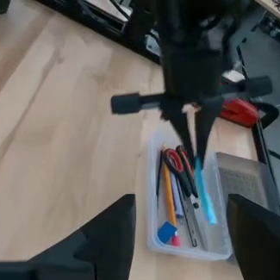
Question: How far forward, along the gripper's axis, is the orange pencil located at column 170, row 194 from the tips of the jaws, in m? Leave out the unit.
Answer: 0.302

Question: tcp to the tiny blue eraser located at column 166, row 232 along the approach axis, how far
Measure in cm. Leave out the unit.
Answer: 23.8

